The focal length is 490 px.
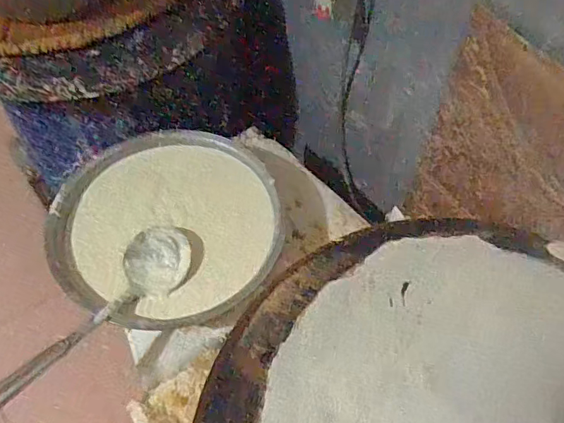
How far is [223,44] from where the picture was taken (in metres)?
0.964

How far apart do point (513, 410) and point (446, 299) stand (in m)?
0.116

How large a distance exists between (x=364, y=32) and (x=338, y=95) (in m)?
0.159

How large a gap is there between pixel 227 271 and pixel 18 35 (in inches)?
19.49

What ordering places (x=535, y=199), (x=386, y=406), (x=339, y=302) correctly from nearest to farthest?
1. (x=386, y=406)
2. (x=339, y=302)
3. (x=535, y=199)

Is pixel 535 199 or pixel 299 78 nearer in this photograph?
pixel 535 199

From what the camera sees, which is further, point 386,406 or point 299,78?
point 299,78

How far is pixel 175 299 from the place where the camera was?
2.400ft

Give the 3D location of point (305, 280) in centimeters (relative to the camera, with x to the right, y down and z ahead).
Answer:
(2.5, 7.3, 52.3)

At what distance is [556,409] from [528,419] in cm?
2.8

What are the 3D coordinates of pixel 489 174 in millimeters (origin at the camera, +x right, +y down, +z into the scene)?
(310, -55, 738)

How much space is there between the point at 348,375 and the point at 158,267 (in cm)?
38.0

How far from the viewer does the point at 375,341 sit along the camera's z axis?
0.485 meters

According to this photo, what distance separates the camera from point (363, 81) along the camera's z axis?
0.945 m

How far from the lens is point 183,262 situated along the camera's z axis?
753mm

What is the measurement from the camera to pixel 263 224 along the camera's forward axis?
81.4cm

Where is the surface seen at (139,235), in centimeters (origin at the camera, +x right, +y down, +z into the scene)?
(-21.7, 3.6, 75.3)

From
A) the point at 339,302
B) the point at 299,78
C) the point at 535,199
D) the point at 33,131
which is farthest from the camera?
the point at 299,78

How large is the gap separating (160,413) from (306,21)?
2.467ft

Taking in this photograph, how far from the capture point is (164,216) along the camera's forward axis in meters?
0.793

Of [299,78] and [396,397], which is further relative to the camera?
[299,78]

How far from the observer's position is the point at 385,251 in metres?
0.549

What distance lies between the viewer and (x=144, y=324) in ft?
2.418
